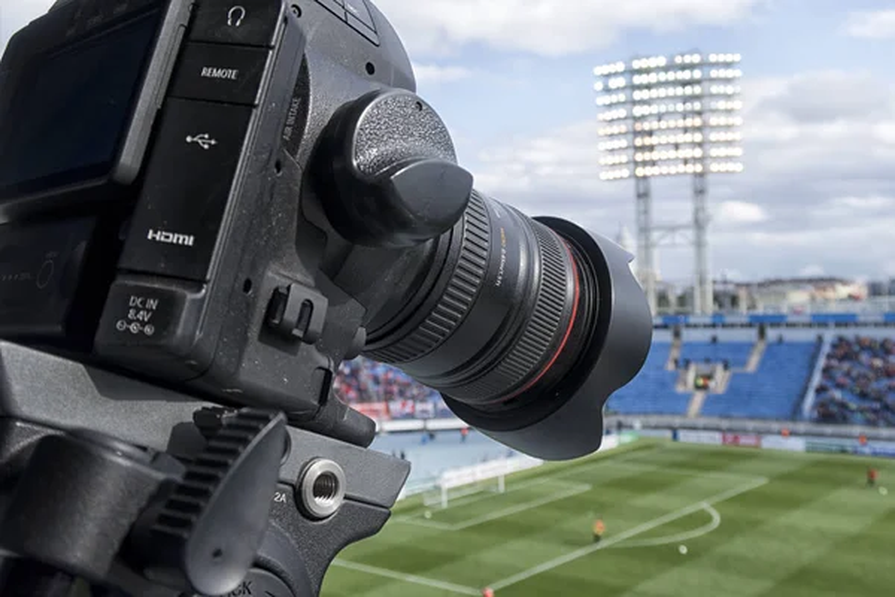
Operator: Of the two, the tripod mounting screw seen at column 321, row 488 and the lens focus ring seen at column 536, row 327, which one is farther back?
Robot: the lens focus ring
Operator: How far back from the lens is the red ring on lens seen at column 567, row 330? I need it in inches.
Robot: 26.0 inches
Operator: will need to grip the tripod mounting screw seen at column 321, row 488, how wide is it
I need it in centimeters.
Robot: 2.2 centimeters
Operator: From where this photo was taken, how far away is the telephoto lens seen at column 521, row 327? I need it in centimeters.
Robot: 63.9 centimeters
